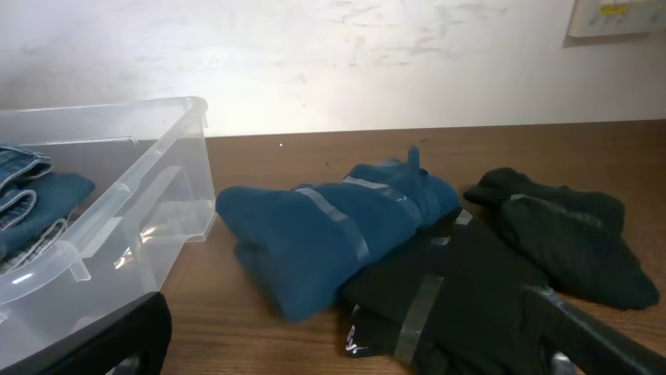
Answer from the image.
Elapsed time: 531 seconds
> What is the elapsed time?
531 seconds.
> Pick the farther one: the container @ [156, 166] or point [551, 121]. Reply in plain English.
Out of the container @ [156, 166] and point [551, 121], the one further from the camera is point [551, 121].
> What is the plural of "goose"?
The plural of "goose" is "geese".
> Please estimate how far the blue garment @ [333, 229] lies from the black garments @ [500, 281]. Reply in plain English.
The direct distance between the blue garment @ [333, 229] and the black garments @ [500, 281] works out to 125mm.
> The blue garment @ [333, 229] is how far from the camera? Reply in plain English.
The distance between the lens and the blue garment @ [333, 229] is 267mm.
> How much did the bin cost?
Can't tell from the photo.
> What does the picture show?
Blue and black folded cloth items lie on a brown wooden surface beside a clear plastic bin holding more fabric, with dark gripper fingers at the bottom edge.
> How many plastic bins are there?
There is one plastic bin.
